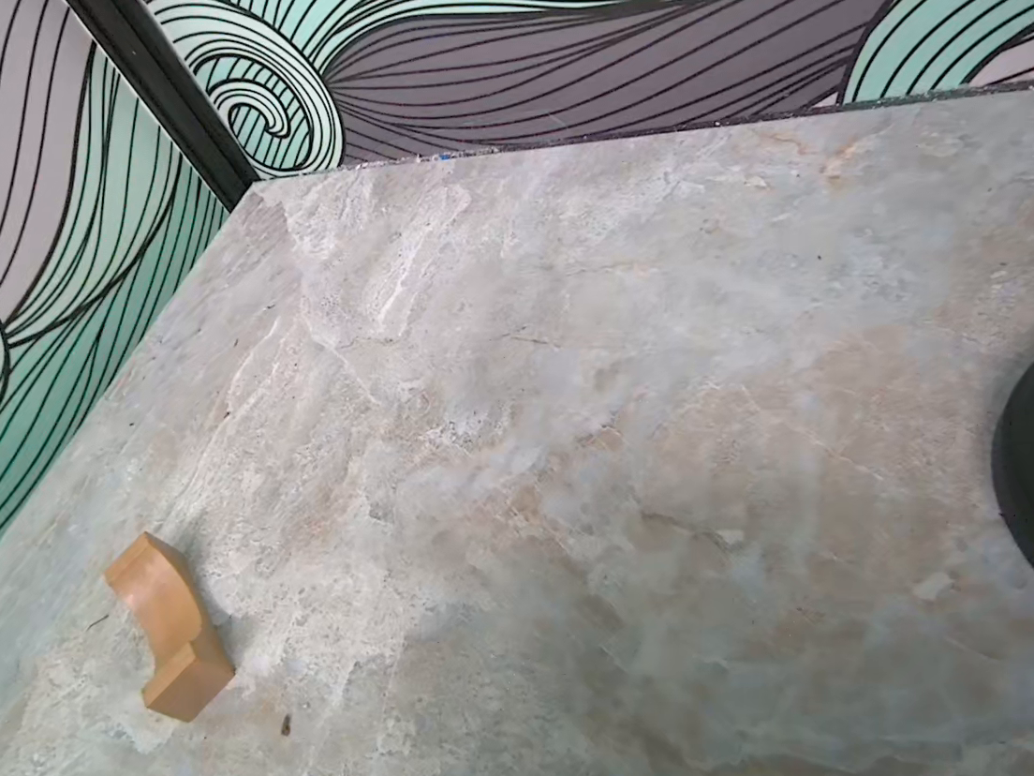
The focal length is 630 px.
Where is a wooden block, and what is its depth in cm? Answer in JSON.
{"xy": [148, 574], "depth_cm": 26.7}
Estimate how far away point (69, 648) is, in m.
0.277
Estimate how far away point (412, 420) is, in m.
0.269
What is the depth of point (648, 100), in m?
0.322
